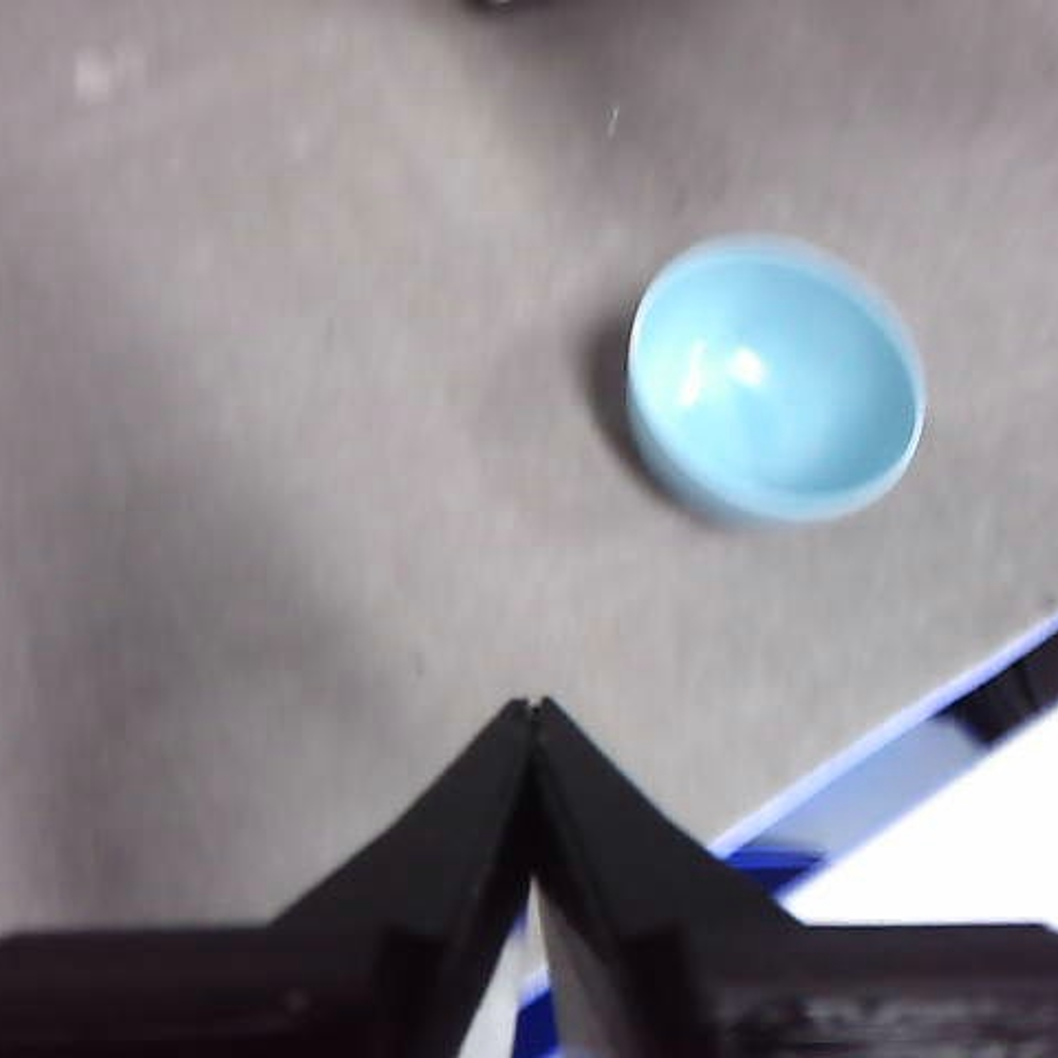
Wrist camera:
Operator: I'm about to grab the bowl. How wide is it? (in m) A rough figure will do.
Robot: The bowl measures 0.12 m across.
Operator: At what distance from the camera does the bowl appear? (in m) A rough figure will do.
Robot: Judging by eye, the bowl is 0.44 m from the camera.
